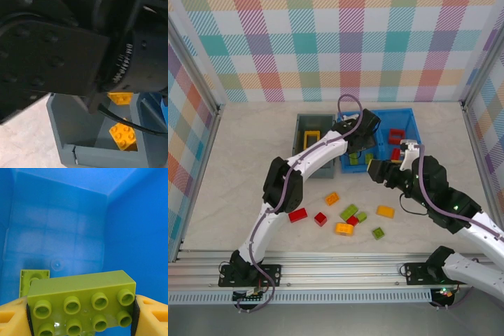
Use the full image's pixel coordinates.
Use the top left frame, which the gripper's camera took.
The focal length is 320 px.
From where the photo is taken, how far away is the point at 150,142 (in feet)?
1.225

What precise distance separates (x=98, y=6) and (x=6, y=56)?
5.1 centimetres

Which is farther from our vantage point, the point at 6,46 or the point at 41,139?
the point at 41,139

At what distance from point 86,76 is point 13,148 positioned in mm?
514

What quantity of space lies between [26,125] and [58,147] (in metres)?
0.212

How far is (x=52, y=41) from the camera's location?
0.150 m

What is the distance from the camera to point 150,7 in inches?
7.00

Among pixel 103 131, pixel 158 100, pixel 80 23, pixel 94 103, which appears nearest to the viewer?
pixel 80 23

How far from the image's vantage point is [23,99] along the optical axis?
0.540 feet

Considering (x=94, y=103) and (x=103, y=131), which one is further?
(x=103, y=131)

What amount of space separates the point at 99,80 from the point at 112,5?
0.041 m

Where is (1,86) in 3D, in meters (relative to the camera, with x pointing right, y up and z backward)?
(-0.040, -0.002, -0.157)

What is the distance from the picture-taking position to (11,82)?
0.510 ft

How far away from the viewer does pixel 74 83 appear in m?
0.165

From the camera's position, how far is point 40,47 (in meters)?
0.149

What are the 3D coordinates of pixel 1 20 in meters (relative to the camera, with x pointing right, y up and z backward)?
(-0.036, 0.027, -0.142)

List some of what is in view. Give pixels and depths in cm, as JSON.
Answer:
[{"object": "grey bin", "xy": [109, 159], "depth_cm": 40.7}]

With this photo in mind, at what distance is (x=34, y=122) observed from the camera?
2.113 ft
